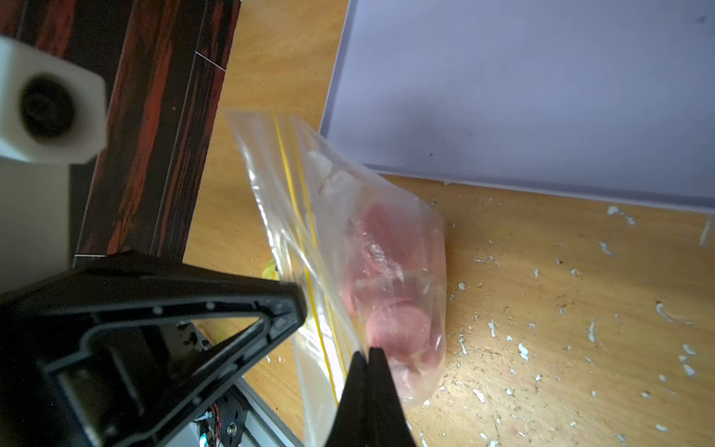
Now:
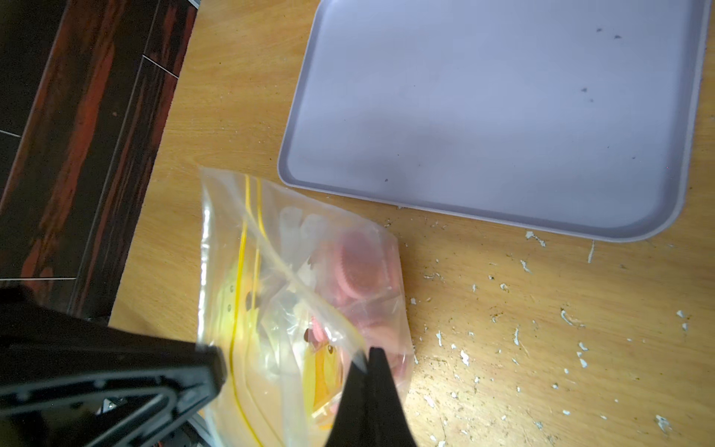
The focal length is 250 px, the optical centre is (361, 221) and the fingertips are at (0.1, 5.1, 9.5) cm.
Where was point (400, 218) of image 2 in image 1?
[447, 195]
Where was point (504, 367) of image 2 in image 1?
[575, 366]
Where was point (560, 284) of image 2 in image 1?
[656, 271]
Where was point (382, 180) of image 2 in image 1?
[426, 155]
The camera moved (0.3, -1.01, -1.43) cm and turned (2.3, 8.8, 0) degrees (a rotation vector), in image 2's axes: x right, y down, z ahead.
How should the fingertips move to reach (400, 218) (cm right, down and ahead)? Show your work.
In image 1: (447, 195)
Lens distortion: small, but non-square pixels can throw off triangulation
Estimated depth ≈ 26.4 cm
Right of the camera = (x - centre x) × depth / focal length = (400 - 361) × 26.4 / 250 = 4.1 cm
Down from the camera = (y - centre y) × depth / focal length = (218 - 221) × 26.4 / 250 = -0.3 cm
Offset = (right, down, depth) - fingertips = (4.1, -0.3, 26.4) - (0.1, 5.1, 9.5) = (4.0, -5.4, 16.9) cm
Between the fingers? no
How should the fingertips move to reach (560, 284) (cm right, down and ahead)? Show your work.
In image 1: (656, 271)
Lens distortion: small
With the camera's turn undone = (656, 271) rotated by (-2.3, -8.8, 0) degrees = (580, 273)
Disparity in x = 580 - 560 = 20 px
Pixels from centre = 580 - 361 = 219 px
Depth = (focal length × move right - pixels from centre × move ahead) / disparity = (250 × 0.3 - 219 × (-1.43)) / 20 = (75 - (-313.17)) / 20 = 388.17 / 20 = 19.4 cm
Right of the camera ≈ 15.5 cm
Down from the camera ≈ 4.6 cm
Offset = (right, down, depth) - fingertips = (15.5, 4.6, 19.4) - (0.1, 5.1, 9.5) = (15.4, -0.5, 9.9) cm
Between the fingers? no
